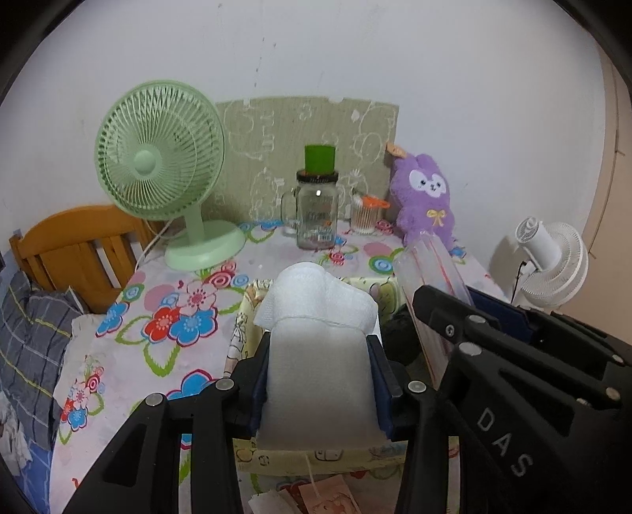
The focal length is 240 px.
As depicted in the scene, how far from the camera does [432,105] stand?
0.406 m

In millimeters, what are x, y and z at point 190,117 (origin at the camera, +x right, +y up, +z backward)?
(-160, 199, -225)

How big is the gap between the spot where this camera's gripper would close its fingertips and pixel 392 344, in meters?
0.085

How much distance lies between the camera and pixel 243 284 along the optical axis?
36.7 centimetres

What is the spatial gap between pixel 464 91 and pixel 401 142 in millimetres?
234

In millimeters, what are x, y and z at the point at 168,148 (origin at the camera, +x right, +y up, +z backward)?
(-191, 162, -234)

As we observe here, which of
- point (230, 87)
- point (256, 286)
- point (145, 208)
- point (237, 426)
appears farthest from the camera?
point (230, 87)

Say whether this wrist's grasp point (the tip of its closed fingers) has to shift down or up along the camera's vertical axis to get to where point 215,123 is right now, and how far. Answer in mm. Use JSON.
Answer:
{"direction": "up", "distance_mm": 233}

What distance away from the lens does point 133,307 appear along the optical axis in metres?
0.314

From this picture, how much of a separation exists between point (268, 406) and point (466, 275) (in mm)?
439

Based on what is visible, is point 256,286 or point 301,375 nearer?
point 301,375

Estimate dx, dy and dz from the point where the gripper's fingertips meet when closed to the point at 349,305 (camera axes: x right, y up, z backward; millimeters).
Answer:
(15, 20, 14)

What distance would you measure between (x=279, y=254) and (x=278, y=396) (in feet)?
1.229

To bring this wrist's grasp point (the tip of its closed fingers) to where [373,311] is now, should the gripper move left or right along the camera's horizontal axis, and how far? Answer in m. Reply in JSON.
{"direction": "right", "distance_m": 0.029}

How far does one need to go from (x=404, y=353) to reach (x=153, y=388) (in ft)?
0.897

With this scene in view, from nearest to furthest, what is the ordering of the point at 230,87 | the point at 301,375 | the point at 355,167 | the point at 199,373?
1. the point at 301,375
2. the point at 199,373
3. the point at 230,87
4. the point at 355,167

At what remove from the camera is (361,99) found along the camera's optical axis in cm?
40.2

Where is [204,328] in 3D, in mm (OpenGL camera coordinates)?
(-151, -70, -293)

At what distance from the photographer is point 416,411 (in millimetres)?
65

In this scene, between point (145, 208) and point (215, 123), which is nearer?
point (215, 123)

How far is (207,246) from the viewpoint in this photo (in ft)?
1.377

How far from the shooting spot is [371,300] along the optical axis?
13.0cm

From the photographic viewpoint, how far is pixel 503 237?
0.638 metres

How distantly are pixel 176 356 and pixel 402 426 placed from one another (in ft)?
0.929

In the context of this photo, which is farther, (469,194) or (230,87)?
(469,194)

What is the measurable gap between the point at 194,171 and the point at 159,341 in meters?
0.233

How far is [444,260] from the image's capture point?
122mm
